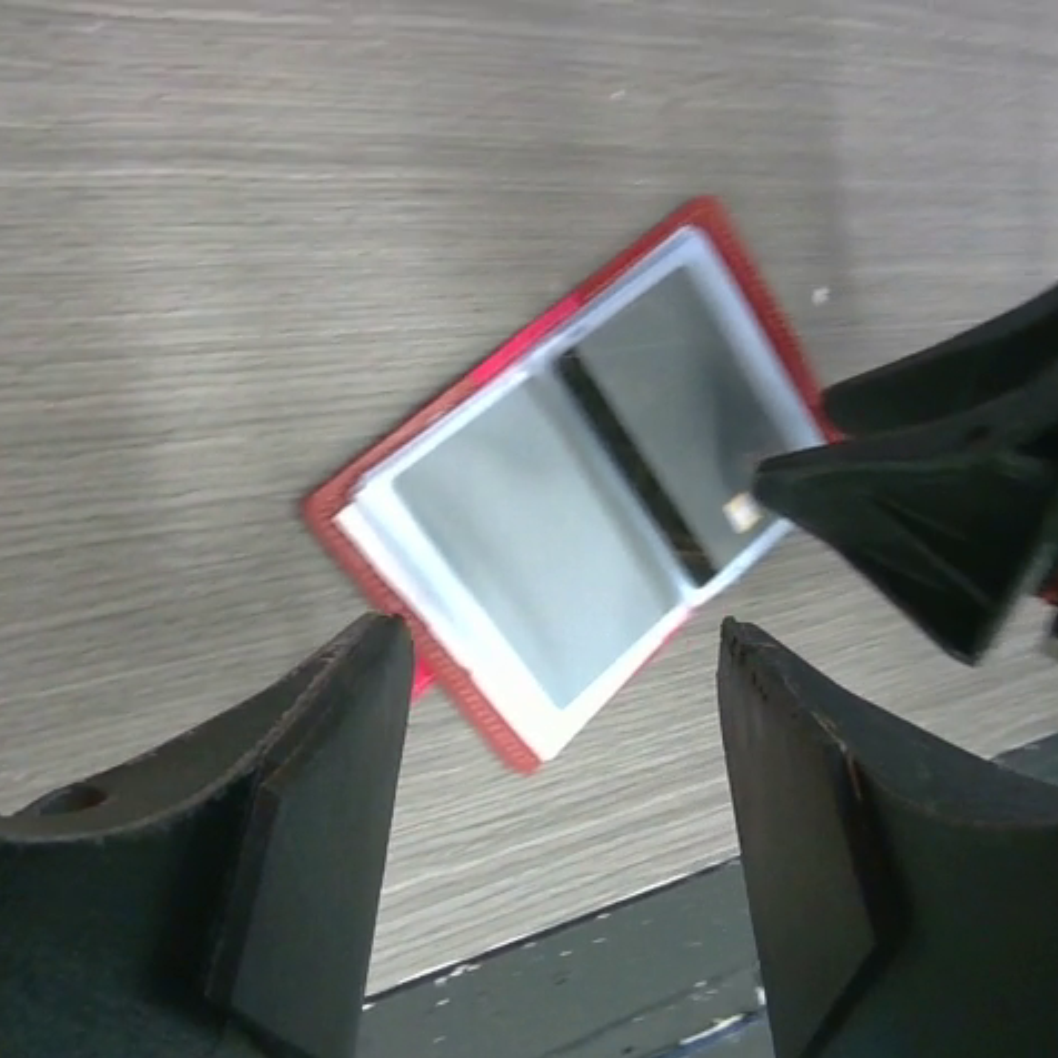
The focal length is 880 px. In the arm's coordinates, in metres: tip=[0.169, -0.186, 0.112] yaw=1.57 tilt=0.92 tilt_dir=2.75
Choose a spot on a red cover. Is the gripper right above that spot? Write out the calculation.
Red cover: pixel (701, 212)
Going straight down, the gripper lands at: (404, 591)
Error right in the image: about 0.096 m
Error up in the image: about 0.114 m
Image right, in the arm's axes = (cos(yaw), sin(yaw)) = (cos(1.57), sin(1.57)) = (0.001, 1.000)
Image up, in the arm's axes = (-sin(yaw), cos(yaw)) = (-1.000, 0.001)
Move = error right * image right + error up * image up = 0.096 * (0.001, 1.000) + 0.114 * (-1.000, 0.001) = (-0.114, 0.096) m
Target = tip + move = (0.169, -0.186) + (-0.114, 0.096) = (0.055, -0.090) m
Distance to move = sqrt((-0.114)^2 + 0.096^2) = 0.149 m
Lined up (within 0.02 m)? 0.149 >= 0.02, so no
